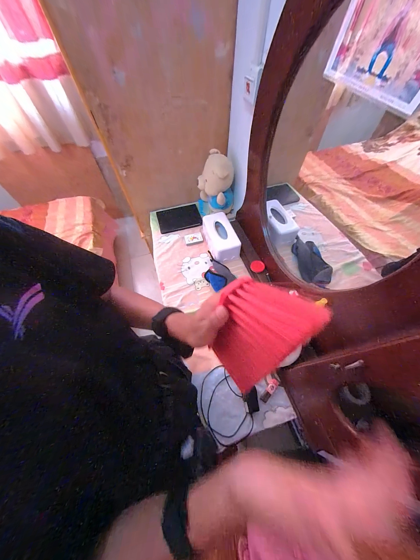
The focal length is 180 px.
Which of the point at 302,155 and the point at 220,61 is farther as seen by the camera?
the point at 302,155

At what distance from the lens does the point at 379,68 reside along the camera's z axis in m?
0.29

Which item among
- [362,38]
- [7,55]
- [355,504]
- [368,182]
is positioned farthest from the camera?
[368,182]

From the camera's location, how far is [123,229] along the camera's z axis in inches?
74.10

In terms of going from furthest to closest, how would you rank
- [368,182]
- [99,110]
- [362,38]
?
[368,182], [99,110], [362,38]

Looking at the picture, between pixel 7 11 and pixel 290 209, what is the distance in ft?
5.44

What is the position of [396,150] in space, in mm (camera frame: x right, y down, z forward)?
(1674, -1163, 1659)

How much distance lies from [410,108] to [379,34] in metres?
0.12

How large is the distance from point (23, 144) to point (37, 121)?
167mm

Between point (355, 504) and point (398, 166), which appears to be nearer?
point (355, 504)

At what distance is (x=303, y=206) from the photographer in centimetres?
109.4

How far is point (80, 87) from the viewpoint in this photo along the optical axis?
2.048 ft

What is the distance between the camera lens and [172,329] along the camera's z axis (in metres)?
0.29

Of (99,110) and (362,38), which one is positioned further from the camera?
(99,110)

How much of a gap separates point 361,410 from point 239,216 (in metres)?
0.89

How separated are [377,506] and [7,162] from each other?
2.30 m

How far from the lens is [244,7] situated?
50.3cm

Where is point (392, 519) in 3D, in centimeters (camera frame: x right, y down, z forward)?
(44.2, 57.8, 44.7)

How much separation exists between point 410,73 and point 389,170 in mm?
1751

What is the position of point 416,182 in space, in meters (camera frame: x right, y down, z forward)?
(1.529, -0.720, 1.371)

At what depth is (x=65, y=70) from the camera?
3.480 ft

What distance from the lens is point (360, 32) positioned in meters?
0.30

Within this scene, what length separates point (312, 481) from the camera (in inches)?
21.94
